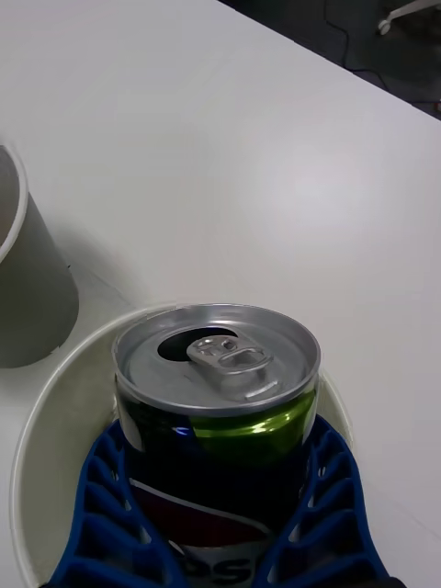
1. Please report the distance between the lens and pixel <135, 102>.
0.637 m
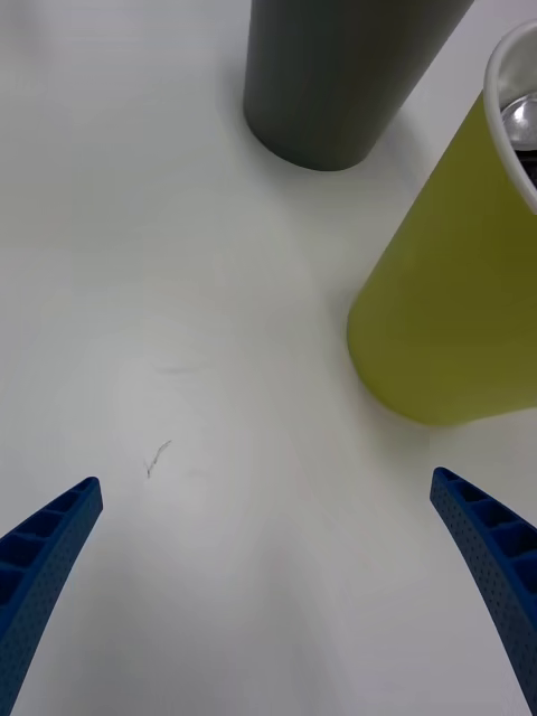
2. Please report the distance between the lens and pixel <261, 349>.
0.376 m
